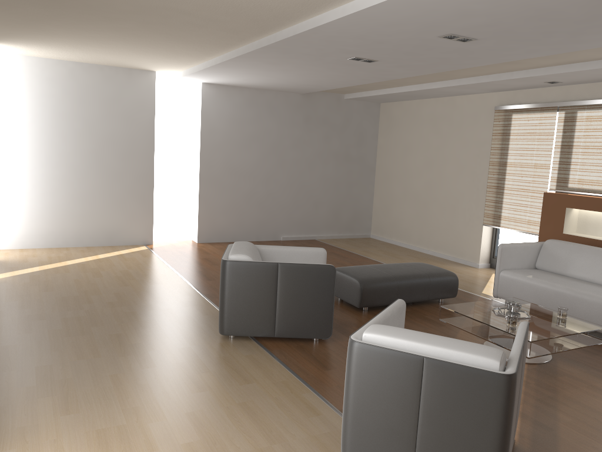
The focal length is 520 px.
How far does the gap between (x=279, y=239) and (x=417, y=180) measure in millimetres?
2552

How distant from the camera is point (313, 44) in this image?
4.79 metres

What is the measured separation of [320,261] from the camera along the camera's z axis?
4814 mm

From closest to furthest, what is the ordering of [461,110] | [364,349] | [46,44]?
[364,349] → [46,44] → [461,110]

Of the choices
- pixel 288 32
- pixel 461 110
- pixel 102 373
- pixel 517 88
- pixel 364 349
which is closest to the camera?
pixel 364 349

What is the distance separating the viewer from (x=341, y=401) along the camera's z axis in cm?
326

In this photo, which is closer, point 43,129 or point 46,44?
point 46,44

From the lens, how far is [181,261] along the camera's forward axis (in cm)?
696

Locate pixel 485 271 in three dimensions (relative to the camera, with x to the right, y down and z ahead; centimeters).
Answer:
(262, 65, 740)

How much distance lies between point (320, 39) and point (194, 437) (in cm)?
338

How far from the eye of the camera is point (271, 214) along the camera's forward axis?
351 inches

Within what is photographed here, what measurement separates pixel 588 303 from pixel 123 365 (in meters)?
4.06

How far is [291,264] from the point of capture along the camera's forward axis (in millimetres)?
4093

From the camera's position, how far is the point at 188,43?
5469 mm

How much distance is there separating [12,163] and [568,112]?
7.16 m

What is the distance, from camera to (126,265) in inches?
258

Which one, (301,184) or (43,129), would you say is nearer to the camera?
(43,129)

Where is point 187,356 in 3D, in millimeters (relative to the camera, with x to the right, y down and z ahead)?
(-827, 955, 3808)

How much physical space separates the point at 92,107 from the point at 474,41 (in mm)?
5329

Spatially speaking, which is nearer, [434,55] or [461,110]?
[434,55]

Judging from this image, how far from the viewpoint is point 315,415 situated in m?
3.06

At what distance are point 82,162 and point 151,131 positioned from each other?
42.5 inches

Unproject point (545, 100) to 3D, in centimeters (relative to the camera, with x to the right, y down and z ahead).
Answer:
(310, -159, 661)
